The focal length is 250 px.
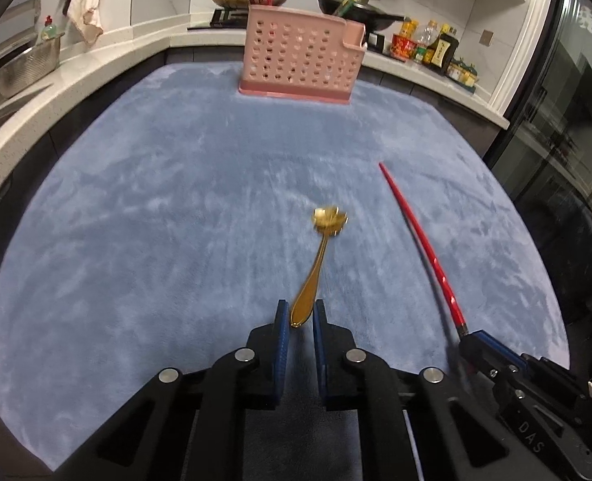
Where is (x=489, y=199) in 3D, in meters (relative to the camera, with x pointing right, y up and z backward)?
(0.300, 0.064, -0.301)

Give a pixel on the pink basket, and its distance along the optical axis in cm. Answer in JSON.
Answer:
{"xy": [299, 54], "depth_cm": 29.1}

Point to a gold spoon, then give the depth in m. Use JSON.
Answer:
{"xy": [320, 257], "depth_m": 0.184}

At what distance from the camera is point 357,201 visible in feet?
0.752

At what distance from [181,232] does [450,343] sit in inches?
8.88

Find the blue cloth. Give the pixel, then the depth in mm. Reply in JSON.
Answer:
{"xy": [157, 230], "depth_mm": 173}

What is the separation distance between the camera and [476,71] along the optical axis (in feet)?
2.496

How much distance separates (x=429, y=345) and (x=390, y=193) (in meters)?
0.157

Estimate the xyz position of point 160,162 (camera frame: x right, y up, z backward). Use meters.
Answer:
(-0.137, 0.078, -0.217)

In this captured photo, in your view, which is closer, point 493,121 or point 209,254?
point 209,254

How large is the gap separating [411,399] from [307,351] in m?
0.087

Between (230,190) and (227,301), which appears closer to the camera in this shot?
(227,301)

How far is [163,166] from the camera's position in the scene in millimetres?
215

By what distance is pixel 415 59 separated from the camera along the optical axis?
2.882ft

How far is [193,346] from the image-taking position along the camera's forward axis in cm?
13.2

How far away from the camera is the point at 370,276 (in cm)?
18.3

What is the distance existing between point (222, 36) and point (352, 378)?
31.54 inches

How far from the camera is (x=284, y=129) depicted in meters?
0.284

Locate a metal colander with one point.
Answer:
(27, 66)

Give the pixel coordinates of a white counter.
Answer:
[95, 58]

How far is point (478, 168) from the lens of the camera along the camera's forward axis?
36.1 cm

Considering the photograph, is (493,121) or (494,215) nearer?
(494,215)
